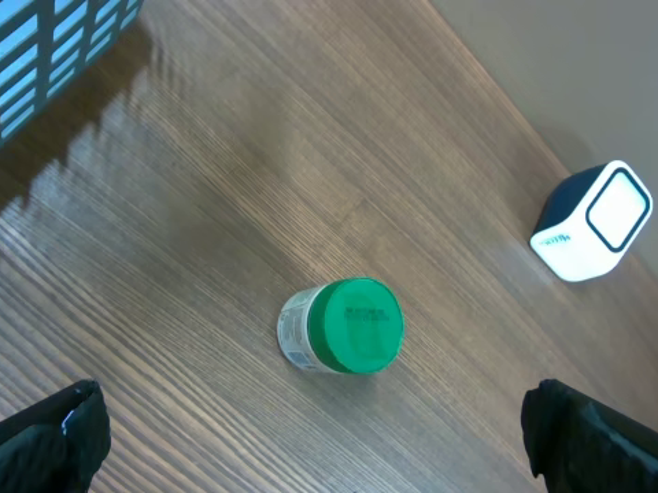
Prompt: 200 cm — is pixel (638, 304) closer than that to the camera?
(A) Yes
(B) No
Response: (A)

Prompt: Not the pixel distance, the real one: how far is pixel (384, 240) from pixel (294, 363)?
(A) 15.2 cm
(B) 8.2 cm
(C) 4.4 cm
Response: (A)

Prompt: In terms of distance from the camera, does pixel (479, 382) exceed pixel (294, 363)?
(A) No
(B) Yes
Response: (B)

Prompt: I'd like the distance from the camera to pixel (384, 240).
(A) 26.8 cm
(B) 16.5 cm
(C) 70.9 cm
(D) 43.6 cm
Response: (D)

